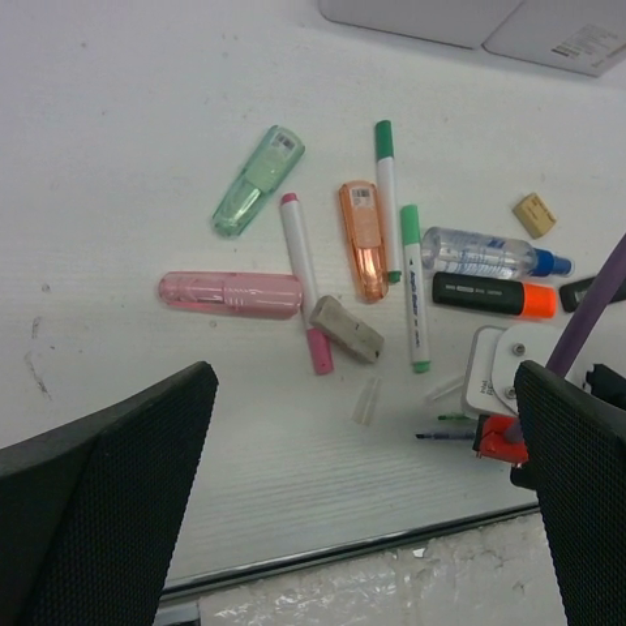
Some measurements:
Input: Exceeds 1 centimetre in width: the grey eraser @ x=335, y=322? Write 1 for yes and 0 for no.
Output: 1
Input: Measure the grey eraser @ x=335, y=322 for me, longest side.
Output: About 5.4 centimetres.
Input: How far back from the lens is the pink pen @ x=290, y=205?
Output: About 33.9 centimetres.
Input: Checking: how far is the grey eraser @ x=335, y=322 from my camera right now?
Output: About 32.6 centimetres.
